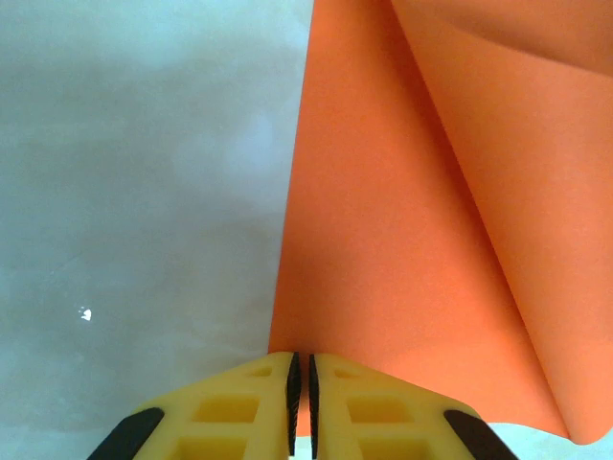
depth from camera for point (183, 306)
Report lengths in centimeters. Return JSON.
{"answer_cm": 8.2}

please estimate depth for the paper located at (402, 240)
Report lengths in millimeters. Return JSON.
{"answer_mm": 88}

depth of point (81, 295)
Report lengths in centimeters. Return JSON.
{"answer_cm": 7.7}

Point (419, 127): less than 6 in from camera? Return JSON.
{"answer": true}

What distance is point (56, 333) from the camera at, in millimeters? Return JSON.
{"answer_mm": 78}

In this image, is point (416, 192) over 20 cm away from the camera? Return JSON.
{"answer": false}

